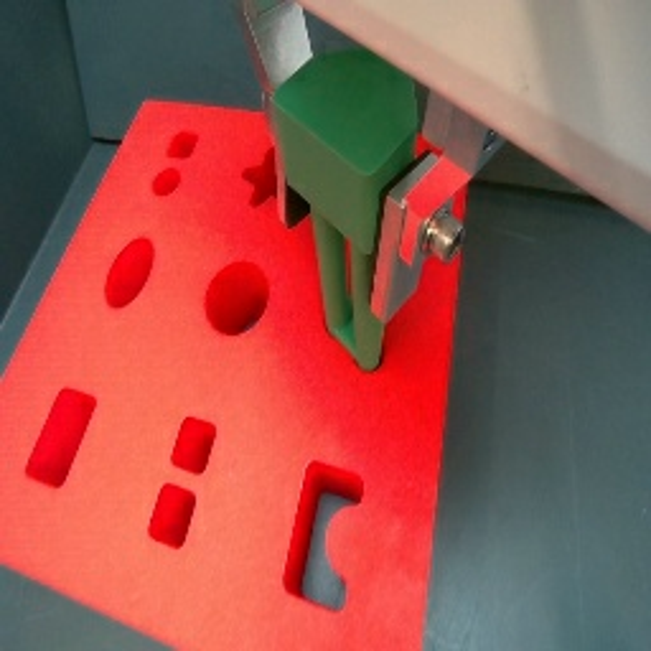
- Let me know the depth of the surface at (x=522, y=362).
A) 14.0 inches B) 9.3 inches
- B
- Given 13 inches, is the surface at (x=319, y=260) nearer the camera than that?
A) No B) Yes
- B
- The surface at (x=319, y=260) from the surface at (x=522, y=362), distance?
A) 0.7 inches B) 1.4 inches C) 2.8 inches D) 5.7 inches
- D
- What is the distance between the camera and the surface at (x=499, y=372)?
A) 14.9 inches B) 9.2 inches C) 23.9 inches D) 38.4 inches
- B
